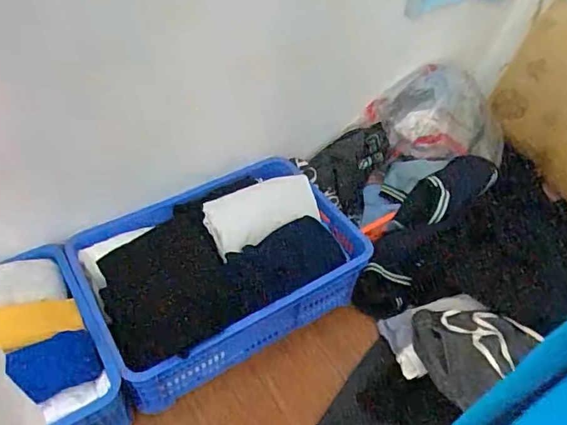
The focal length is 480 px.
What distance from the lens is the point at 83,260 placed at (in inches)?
41.49

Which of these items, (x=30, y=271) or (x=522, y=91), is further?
(x=522, y=91)

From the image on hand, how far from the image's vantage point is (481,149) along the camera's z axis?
1400mm

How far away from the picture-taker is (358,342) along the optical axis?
3.723ft

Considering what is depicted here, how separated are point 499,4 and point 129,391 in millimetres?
1373

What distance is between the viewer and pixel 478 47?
1504mm

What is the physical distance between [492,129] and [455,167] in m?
0.18

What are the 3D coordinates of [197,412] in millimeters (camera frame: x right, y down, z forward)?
(-174, 403, 963)

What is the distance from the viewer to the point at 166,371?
92.0cm

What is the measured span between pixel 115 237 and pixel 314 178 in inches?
22.66

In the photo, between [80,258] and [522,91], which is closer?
[80,258]

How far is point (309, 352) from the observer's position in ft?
3.63

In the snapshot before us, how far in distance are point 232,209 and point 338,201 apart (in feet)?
1.25

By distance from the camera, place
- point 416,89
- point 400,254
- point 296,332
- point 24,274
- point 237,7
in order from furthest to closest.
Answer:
point 416,89 > point 400,254 > point 296,332 > point 24,274 > point 237,7

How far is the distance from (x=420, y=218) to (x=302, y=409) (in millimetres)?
554

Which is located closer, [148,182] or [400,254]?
[148,182]

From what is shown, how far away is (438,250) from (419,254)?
46 mm

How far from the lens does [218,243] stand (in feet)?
3.65

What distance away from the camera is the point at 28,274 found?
1.00 m

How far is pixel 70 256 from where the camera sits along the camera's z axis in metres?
1.04

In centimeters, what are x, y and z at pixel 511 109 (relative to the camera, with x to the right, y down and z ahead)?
(66.4, -30.2, 143.7)

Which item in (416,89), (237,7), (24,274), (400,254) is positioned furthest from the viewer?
(416,89)

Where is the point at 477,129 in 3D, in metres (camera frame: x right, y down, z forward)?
(0.558, -0.239, 1.418)
